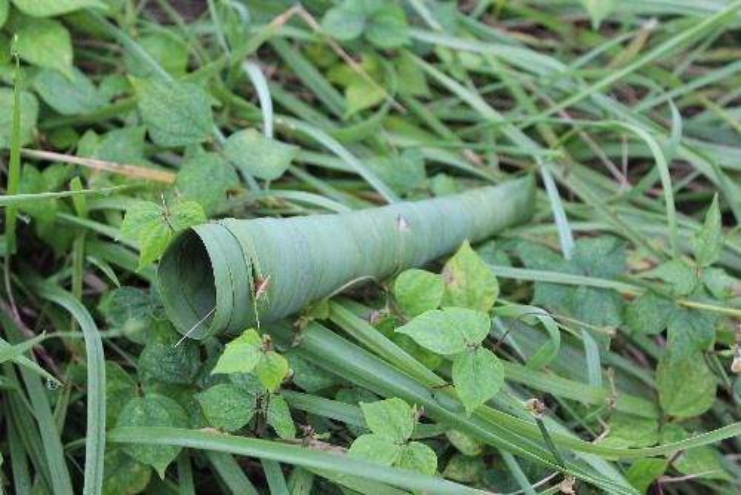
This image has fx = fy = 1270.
**The trifoliate leaf at pixel (580,264) nearer to the lens than the clover-like leaf at pixel (448,329)? (Y/N)**
N

**Can you tell how far the rolled green leaf cone is from the camera?**
65.8 centimeters

**the depth at pixel (405,418)?**
62.5 centimeters

**Work out how far pixel (676,420) is from the camera's viewpoint.**
73.5 centimeters

